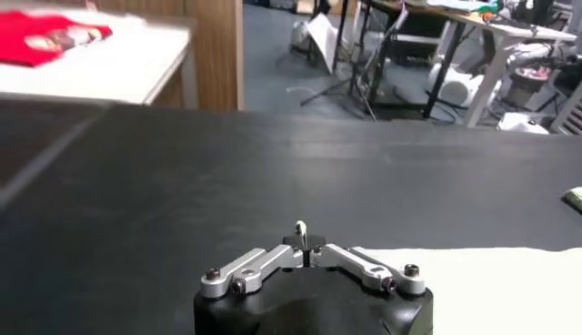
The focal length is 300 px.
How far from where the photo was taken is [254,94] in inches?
95.26

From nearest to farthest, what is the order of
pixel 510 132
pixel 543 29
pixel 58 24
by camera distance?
pixel 510 132 → pixel 58 24 → pixel 543 29

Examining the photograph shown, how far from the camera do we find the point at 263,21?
4633mm

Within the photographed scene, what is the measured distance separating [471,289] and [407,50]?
386.2 cm

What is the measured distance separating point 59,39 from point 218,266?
552 mm

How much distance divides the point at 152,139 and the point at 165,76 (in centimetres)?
28.4

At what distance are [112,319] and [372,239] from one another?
19.6cm

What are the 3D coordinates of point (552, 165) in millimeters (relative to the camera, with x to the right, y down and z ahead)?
(339, -4, 383)

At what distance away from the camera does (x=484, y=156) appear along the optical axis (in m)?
0.383

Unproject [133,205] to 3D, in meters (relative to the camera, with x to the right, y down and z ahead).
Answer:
(-0.136, 0.032, 0.255)

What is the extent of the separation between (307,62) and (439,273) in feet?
10.542

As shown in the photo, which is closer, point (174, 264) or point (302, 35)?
point (174, 264)

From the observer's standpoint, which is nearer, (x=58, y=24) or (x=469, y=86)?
(x=58, y=24)

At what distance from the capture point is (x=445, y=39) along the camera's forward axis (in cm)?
351.5

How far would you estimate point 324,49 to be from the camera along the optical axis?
2.874 metres

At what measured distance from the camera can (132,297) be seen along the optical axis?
19.2 cm

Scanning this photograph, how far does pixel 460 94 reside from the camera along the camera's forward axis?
8.176 ft

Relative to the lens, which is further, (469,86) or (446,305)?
(469,86)

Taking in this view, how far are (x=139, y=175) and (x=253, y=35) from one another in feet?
13.153

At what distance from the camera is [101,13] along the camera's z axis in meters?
0.756

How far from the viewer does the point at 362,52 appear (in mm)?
2000

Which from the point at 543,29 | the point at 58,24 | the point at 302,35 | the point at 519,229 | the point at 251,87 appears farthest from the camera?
the point at 302,35

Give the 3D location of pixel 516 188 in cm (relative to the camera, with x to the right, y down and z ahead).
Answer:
(25.4, 2.3, 33.4)
